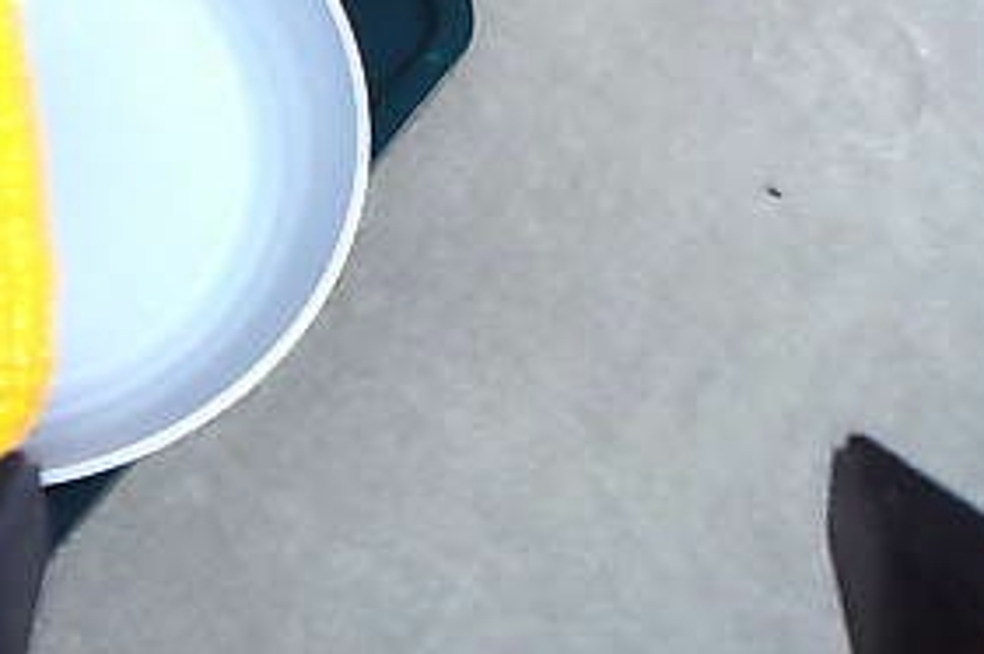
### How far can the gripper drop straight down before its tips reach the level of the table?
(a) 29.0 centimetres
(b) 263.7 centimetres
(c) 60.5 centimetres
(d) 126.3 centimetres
(a) 29.0 centimetres

